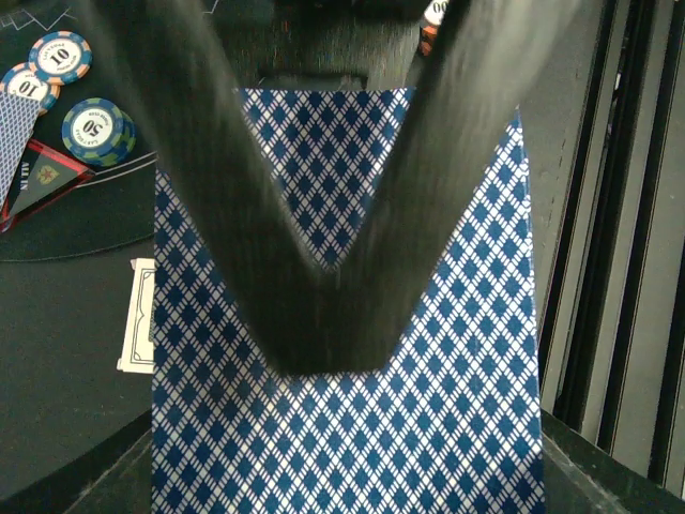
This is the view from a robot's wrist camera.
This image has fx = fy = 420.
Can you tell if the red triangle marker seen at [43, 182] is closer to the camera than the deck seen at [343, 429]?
No
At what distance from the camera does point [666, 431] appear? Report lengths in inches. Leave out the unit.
9.1
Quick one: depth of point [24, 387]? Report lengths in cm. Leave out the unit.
25.0
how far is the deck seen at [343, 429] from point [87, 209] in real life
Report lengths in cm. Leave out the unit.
26.4
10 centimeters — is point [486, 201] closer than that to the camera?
Yes
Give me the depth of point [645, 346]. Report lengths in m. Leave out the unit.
0.238
